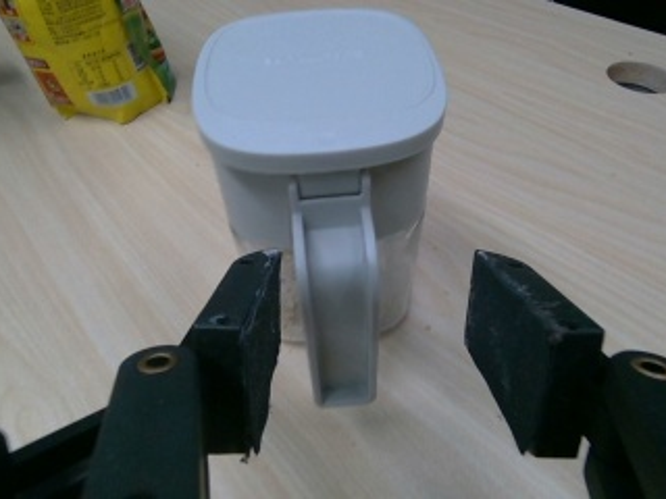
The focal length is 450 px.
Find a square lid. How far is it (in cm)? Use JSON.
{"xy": [319, 92], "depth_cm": 13.8}
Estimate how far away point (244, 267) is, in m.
0.093
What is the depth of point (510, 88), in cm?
34.1
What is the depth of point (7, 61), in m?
0.396
